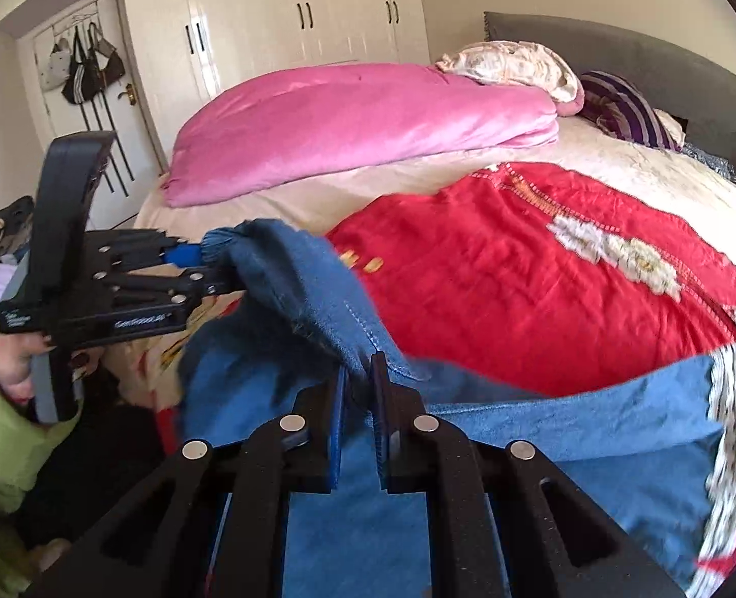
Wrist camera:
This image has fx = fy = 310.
How far back from the lens is the surface at (443,86)? Round it.
61 cm
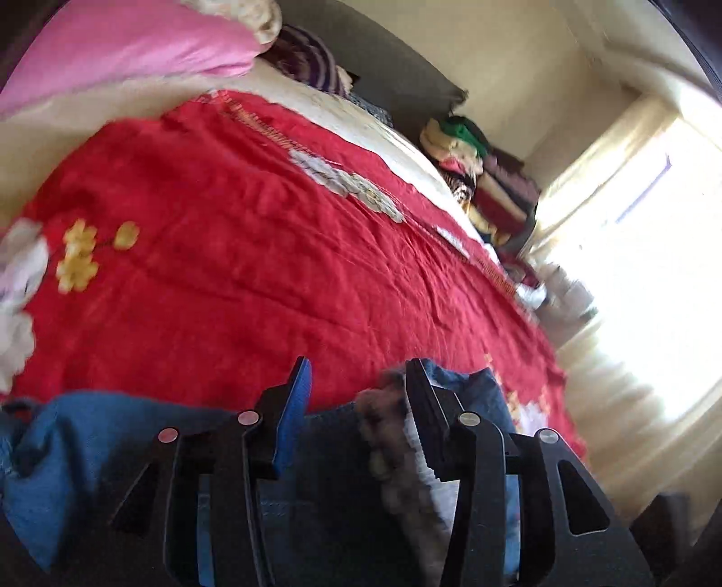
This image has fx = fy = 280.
How far back from the lens is the surface at (403,463)? Round it.
11 cm
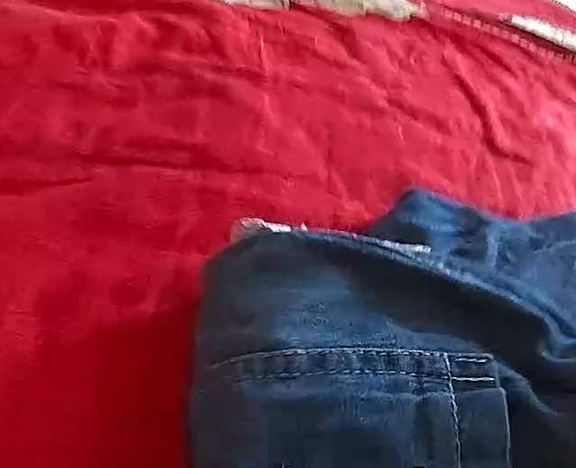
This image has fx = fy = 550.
How far back from the lens is the surface at (76,313)? Round it.
17 cm
